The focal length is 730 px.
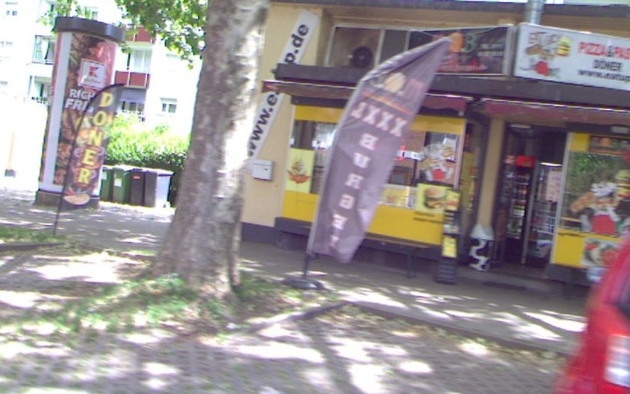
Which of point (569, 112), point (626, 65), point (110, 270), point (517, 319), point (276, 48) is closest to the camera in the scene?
point (517, 319)

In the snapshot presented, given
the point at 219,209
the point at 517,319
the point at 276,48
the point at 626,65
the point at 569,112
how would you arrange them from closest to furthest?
the point at 219,209, the point at 517,319, the point at 569,112, the point at 626,65, the point at 276,48

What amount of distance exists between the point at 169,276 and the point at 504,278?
5.91 meters

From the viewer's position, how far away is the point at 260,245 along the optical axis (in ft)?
43.3

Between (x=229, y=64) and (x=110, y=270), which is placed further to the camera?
(x=110, y=270)

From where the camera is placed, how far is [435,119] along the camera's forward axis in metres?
11.1

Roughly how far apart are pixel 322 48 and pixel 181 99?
34973 mm

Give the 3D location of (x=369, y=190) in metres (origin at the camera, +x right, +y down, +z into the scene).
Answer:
(0.63, -0.07, 8.36)

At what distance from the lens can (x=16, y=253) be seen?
947 centimetres

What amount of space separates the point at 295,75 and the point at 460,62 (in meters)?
2.64

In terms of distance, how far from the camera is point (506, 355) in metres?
6.66

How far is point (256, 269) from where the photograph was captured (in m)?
9.87

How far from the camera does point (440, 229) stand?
36.3ft

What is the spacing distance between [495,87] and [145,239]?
19.5ft

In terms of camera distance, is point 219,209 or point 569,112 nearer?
point 219,209

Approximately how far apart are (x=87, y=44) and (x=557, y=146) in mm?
10921

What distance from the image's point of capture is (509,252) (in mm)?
14287

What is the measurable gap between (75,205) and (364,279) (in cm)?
421

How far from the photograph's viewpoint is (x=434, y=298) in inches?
360

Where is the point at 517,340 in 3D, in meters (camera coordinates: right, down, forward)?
(1.92, 1.31, 6.89)

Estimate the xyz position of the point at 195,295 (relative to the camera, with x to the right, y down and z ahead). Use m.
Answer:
(-1.12, 0.89, 6.89)

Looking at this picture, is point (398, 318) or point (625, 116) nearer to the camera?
point (398, 318)

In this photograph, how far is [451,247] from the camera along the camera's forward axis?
10.7 m
